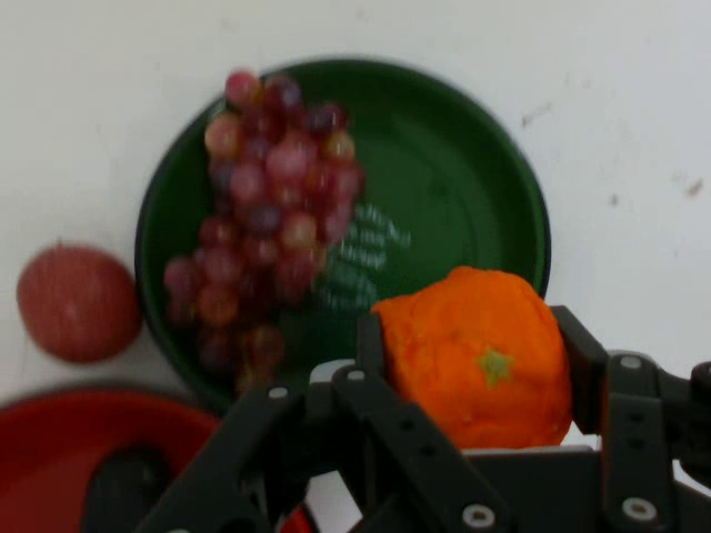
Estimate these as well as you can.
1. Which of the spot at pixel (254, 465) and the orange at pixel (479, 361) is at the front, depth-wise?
Pretty sure it's the spot at pixel (254, 465).
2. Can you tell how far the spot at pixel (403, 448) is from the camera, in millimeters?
Approximately 108 mm.
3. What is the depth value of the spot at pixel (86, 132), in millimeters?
It's about 391 mm away.
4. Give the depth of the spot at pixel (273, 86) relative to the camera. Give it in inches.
Approximately 13.6 in.
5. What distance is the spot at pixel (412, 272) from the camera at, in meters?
Depth: 0.355 m.
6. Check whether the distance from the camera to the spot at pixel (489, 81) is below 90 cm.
yes
